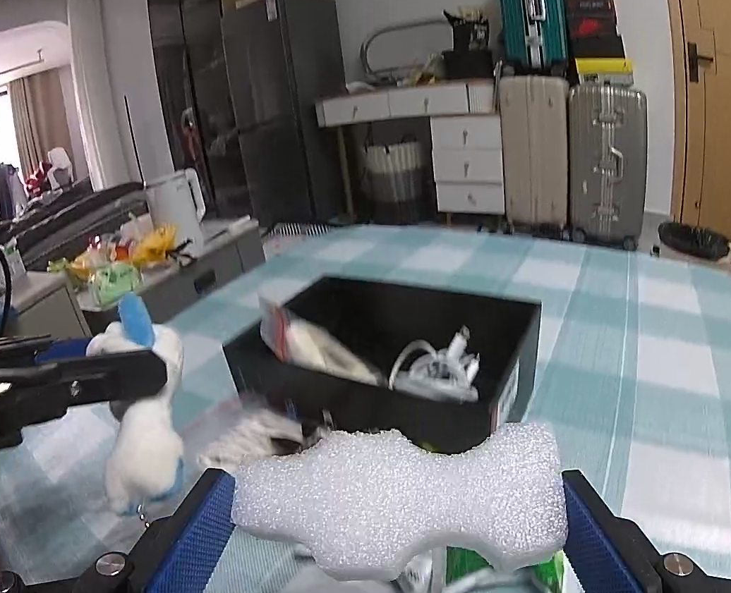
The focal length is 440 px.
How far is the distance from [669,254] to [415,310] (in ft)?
3.590

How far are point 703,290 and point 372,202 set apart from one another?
2016 millimetres

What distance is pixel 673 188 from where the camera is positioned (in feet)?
5.953

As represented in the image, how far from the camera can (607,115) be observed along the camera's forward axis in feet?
4.850

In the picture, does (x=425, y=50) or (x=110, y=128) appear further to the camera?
(x=110, y=128)

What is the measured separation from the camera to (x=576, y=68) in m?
1.557

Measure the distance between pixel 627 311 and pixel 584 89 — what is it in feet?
5.167

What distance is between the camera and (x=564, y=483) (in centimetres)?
9.3

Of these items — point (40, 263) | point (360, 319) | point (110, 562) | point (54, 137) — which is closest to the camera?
point (110, 562)

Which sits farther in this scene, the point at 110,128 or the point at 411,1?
the point at 110,128

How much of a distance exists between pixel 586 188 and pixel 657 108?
72.4cm

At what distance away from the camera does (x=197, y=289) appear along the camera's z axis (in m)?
1.090

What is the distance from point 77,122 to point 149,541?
452.9 cm

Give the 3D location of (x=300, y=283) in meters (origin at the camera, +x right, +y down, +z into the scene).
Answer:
(-0.081, -0.017, 0.541)

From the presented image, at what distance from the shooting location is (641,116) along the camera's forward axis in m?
1.400

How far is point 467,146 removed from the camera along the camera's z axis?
6.262ft

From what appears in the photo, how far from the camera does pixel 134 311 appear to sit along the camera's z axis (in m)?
0.180

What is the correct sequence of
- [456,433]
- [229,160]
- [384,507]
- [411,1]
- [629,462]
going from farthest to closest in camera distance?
1. [229,160]
2. [411,1]
3. [629,462]
4. [456,433]
5. [384,507]

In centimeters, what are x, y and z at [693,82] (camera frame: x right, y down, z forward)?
(157.6, -116.2, 150.7)

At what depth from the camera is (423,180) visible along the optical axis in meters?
2.205

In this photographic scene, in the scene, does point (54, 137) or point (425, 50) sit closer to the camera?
point (425, 50)

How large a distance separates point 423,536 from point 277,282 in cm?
48.8

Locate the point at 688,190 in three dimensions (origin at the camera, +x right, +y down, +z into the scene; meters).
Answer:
(1.652, -0.636, 1.765)
